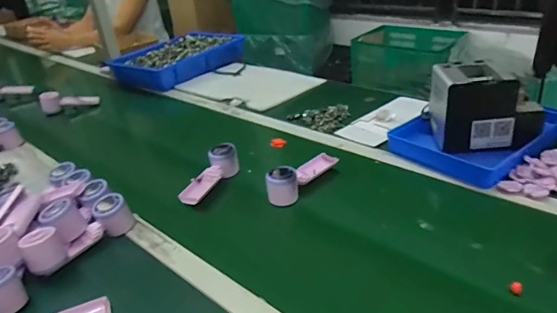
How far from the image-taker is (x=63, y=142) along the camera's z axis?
4.494 feet

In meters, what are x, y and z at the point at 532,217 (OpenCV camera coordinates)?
(0.373, 0.090, 0.631)

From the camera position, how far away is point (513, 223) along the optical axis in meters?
0.642

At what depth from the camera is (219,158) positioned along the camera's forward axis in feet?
2.840

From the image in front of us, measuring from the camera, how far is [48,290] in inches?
25.94

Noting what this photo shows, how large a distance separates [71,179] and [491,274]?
75.1cm

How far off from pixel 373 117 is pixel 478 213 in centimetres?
40.9

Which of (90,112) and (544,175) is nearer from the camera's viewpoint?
(544,175)

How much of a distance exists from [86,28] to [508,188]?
198.6 centimetres

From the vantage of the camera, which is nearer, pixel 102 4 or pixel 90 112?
pixel 90 112

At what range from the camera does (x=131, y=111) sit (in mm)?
1304

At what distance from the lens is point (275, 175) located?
774mm

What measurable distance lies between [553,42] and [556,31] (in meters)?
0.021

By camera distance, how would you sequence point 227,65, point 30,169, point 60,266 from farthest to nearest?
point 227,65
point 30,169
point 60,266

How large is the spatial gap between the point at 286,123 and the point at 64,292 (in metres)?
0.610

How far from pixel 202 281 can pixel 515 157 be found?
0.581m

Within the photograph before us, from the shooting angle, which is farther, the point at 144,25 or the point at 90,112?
the point at 144,25

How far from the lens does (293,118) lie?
1087mm

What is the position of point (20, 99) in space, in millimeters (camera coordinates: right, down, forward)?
(-922, -204, 1536)

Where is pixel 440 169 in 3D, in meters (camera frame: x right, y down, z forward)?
(0.307, 0.025, 0.817)

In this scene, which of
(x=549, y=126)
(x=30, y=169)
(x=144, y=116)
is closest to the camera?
(x=549, y=126)

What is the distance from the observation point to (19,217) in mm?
711

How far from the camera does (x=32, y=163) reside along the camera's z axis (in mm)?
1019
